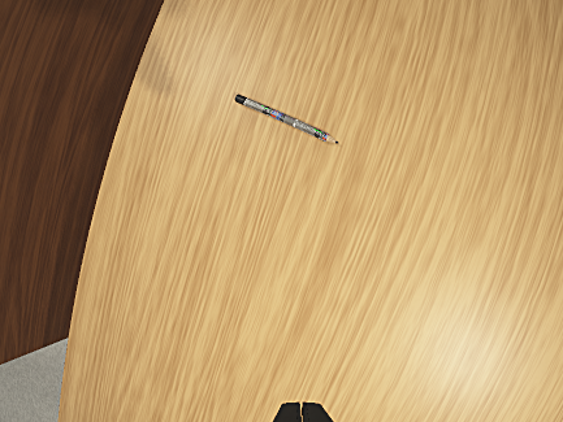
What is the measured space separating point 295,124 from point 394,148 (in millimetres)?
99

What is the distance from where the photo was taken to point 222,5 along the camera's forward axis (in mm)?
415

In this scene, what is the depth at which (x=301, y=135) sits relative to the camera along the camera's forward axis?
396 mm

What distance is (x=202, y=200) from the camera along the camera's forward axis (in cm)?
41.8

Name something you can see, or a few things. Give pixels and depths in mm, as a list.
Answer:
- pencil [285,118]: 391 mm

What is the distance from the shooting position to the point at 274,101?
1.319 feet

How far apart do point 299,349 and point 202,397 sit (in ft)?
0.435

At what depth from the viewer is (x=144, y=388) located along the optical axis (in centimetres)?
43.5

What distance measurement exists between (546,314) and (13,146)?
83.8 cm

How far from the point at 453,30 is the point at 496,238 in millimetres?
214

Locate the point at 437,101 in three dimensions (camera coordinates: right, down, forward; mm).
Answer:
(153, -109, 367)

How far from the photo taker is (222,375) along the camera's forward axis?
0.413 m

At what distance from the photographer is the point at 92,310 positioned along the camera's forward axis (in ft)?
1.479

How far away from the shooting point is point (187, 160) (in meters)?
0.422

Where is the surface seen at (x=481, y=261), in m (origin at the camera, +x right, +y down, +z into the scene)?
(0.195, 0.046, 0.357)
